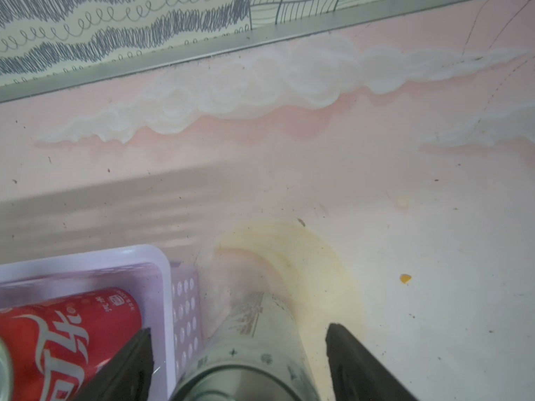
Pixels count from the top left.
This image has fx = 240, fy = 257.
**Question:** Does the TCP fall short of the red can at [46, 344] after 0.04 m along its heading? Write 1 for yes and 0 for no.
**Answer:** 0

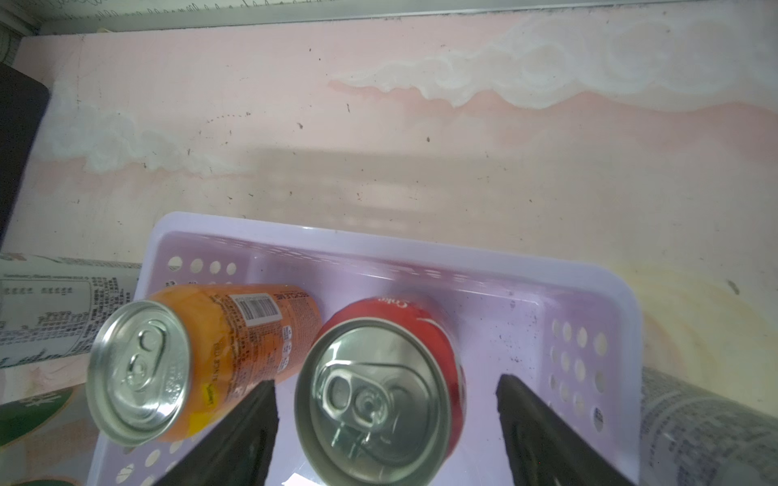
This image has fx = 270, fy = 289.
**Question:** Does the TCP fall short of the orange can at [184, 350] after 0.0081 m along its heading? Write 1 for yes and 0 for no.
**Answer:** 1

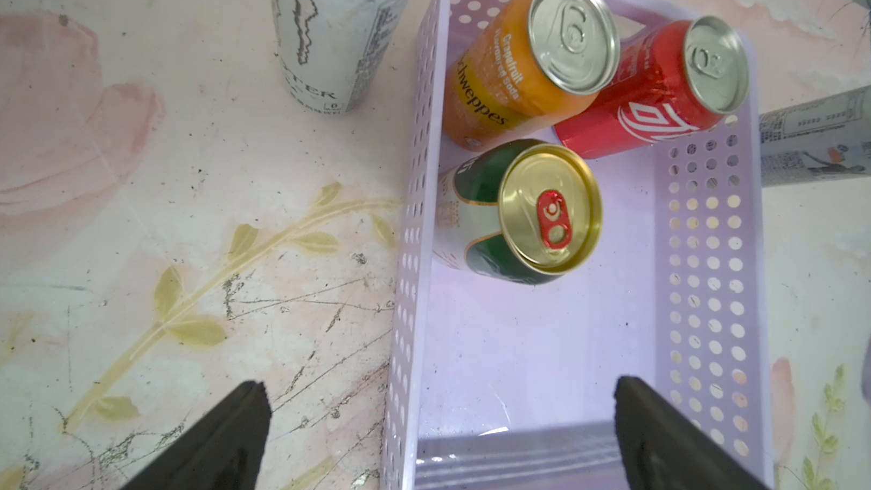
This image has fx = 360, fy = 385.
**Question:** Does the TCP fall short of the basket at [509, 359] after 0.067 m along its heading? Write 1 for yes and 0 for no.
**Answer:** 1

